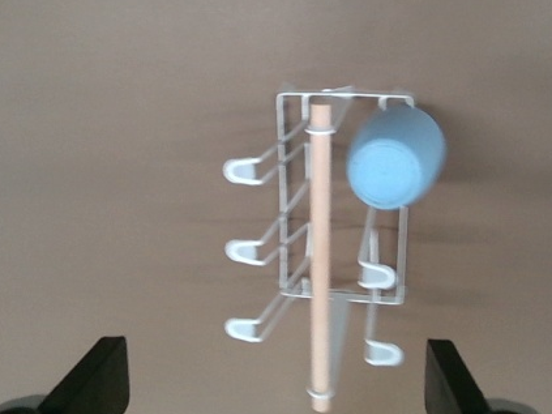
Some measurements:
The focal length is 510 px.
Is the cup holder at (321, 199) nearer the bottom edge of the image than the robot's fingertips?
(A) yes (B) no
(B) no
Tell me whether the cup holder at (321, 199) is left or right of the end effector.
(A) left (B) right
(B) right
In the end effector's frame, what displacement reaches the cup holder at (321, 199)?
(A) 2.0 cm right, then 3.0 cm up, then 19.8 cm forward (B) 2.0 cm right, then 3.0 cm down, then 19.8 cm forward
(A) 2.0 cm right, then 3.0 cm up, then 19.8 cm forward
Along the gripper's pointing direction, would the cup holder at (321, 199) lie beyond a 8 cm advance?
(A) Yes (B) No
(A) Yes
